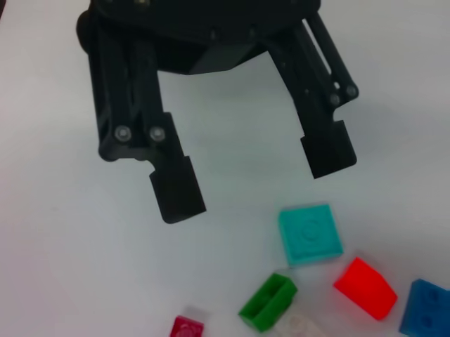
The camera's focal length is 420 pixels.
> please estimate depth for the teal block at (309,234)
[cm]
25.1
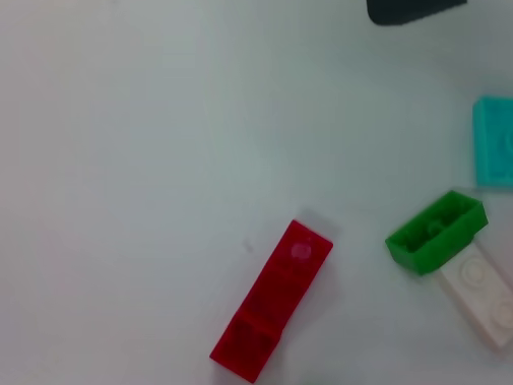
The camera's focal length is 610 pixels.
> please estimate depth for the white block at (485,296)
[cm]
20.4
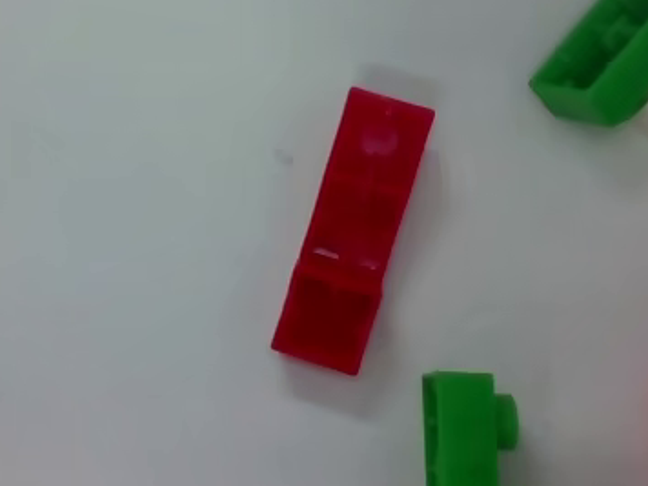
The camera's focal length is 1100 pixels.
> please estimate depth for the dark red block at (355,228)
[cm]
19.4
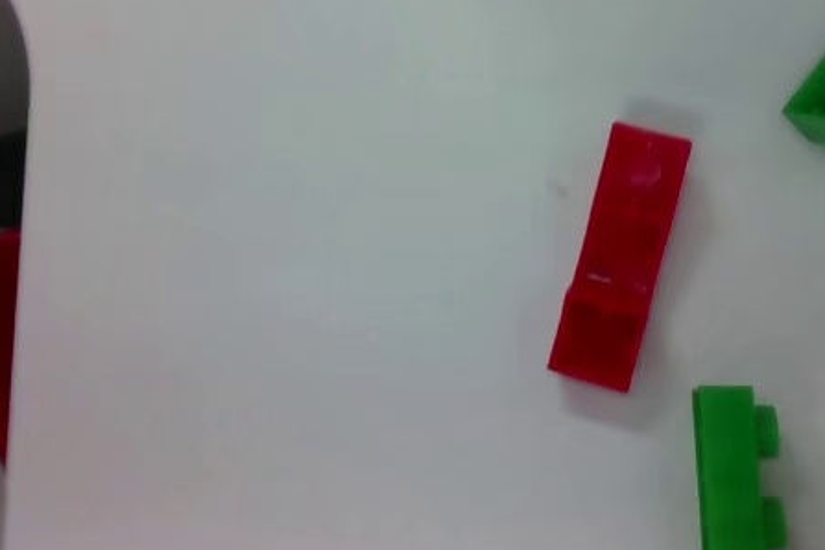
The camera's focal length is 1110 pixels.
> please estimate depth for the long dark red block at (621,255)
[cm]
21.1
